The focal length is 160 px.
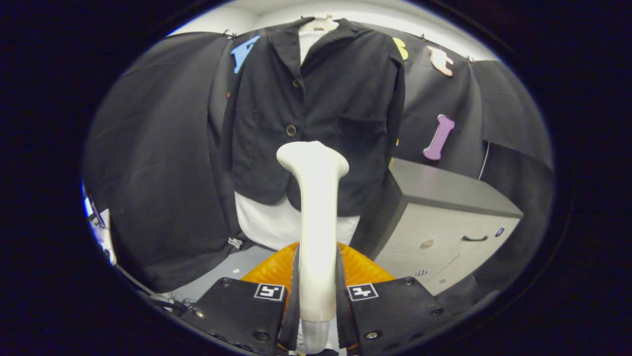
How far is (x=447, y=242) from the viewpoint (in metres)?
0.250

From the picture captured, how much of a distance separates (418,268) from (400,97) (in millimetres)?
488

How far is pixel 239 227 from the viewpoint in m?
1.201

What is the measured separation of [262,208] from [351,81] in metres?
0.395

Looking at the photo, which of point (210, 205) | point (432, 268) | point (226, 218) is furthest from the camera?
point (226, 218)

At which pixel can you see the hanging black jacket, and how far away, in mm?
[340, 99], 278 mm

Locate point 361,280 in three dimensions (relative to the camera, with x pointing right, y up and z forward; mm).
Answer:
(25, -69, 76)

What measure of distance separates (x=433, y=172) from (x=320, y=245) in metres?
0.460

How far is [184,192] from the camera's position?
0.751m

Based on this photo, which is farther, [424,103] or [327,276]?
[424,103]

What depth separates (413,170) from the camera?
0.382 meters

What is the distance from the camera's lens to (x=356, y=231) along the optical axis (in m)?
0.371

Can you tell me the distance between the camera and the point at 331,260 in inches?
4.20

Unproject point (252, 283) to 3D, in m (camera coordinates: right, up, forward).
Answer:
(-0.037, -0.064, 0.061)

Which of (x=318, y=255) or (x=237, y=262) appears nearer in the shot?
(x=318, y=255)

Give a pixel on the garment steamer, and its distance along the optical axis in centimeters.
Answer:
[314, 217], 13.2 centimeters

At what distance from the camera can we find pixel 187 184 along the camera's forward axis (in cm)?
76.4

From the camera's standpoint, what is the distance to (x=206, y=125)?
0.775 m

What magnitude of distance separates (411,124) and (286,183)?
73.2cm
